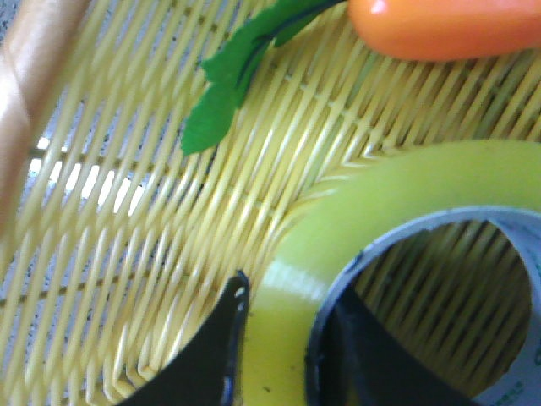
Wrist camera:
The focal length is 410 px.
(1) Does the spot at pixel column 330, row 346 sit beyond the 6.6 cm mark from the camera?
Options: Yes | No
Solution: Yes
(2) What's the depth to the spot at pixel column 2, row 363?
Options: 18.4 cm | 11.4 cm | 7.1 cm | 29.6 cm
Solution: 11.4 cm
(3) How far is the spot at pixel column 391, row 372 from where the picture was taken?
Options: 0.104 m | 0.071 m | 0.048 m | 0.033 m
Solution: 0.071 m
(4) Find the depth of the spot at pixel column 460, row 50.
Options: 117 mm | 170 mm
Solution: 117 mm
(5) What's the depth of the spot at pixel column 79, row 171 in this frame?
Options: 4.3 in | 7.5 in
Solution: 4.3 in
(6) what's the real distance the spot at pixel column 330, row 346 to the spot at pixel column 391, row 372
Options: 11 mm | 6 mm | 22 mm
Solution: 22 mm
